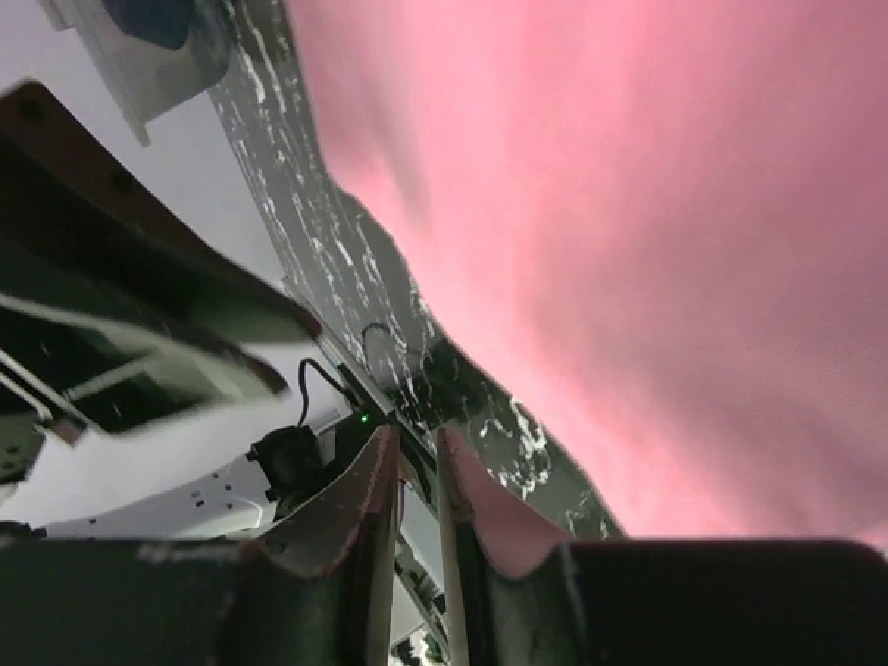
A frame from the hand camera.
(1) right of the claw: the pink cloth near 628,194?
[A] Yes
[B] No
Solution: A
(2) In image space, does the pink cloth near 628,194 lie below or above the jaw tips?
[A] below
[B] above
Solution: B
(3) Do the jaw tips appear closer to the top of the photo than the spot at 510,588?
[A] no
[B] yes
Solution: B
